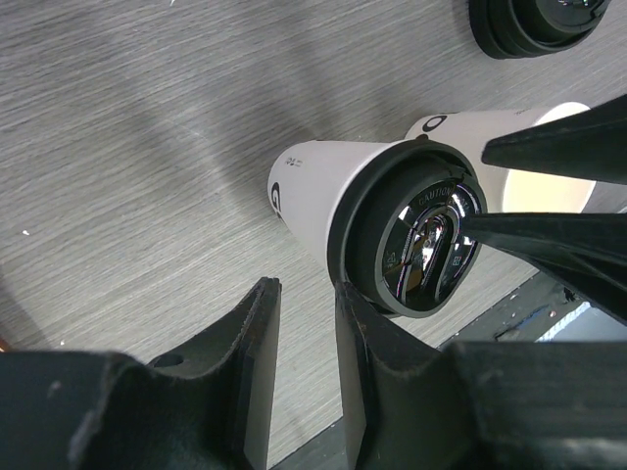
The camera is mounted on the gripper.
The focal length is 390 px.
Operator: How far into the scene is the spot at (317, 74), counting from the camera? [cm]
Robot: 25.6
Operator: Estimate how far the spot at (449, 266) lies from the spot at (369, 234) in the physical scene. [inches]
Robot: 2.0
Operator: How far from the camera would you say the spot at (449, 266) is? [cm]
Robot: 18.3
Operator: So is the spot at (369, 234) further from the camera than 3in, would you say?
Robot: Yep.
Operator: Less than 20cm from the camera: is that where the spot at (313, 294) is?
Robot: Nope.
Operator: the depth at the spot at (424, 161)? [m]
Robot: 0.166
